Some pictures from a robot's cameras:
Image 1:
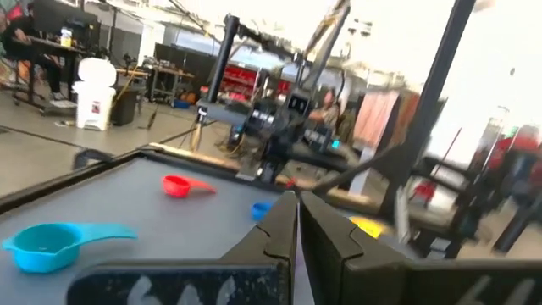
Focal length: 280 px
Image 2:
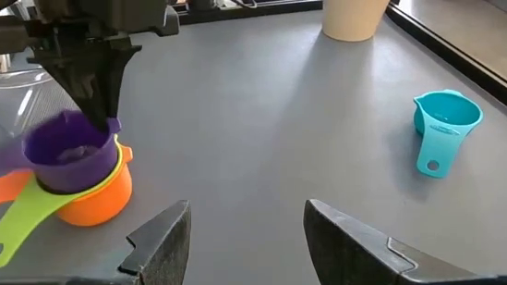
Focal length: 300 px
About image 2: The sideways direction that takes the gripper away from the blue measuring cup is left.
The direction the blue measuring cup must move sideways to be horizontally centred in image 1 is right.
